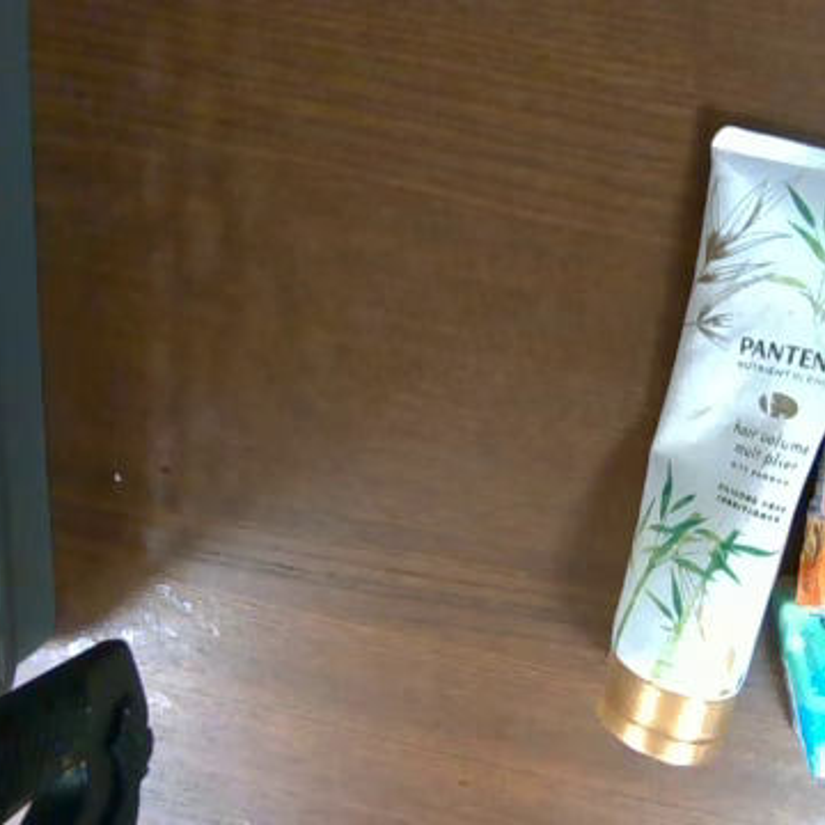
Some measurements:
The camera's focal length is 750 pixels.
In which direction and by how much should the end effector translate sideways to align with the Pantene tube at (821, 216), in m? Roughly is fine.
0.10 m to the right or so.

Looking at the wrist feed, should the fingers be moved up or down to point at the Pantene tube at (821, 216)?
Up, in its own frame.

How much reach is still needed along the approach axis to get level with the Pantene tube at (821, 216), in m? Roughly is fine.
0.17 m from the fingertips.

